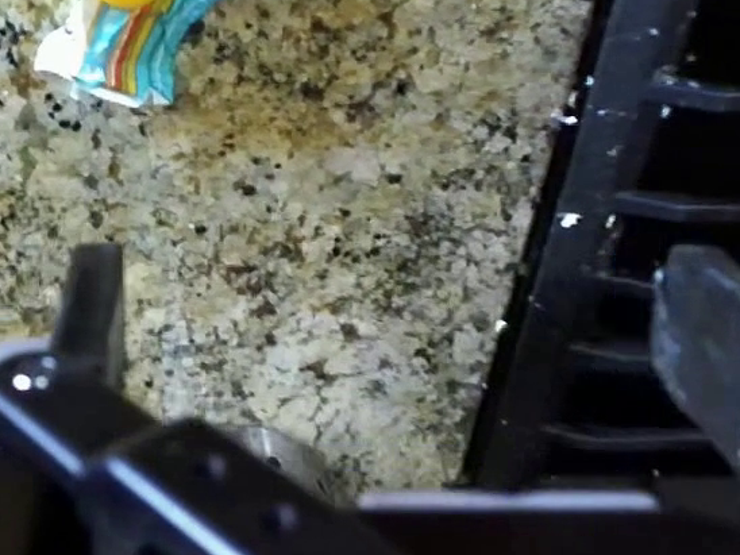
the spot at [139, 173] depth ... 45 cm
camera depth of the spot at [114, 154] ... 45 cm
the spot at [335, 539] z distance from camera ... 8 cm
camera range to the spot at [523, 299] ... 53 cm
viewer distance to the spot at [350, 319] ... 53 cm
